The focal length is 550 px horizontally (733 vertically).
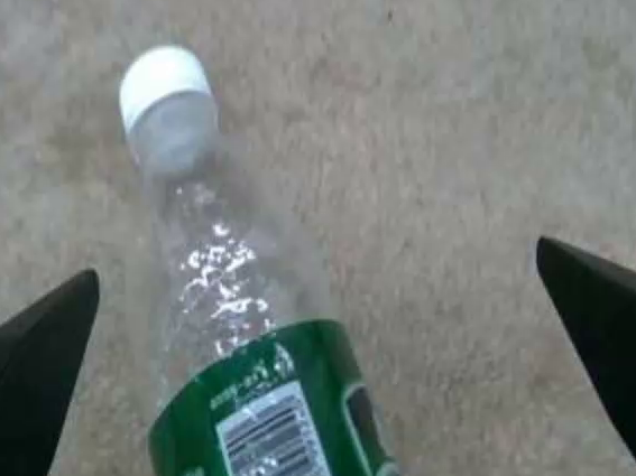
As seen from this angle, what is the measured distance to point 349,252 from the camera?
0.20 meters

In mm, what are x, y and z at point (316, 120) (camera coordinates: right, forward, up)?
(-1, 212, 34)

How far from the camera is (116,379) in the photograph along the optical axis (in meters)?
0.18

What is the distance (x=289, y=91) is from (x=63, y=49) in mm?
90

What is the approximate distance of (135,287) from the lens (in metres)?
0.18

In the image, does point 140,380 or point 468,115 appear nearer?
point 140,380

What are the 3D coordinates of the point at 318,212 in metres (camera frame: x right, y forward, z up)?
(0.000, 0.201, 0.007)

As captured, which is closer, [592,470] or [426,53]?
[592,470]

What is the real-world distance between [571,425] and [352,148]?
0.336ft

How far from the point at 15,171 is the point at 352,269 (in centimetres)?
12.4

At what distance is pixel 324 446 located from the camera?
12.6cm

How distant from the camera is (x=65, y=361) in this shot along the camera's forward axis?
107 mm

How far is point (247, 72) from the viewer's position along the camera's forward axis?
215 mm

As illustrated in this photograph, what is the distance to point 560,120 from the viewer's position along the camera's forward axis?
22.5 centimetres

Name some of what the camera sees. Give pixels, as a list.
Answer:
- green label (265, 417)

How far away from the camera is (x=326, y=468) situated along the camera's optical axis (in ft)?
0.41

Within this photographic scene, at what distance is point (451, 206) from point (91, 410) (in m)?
0.14
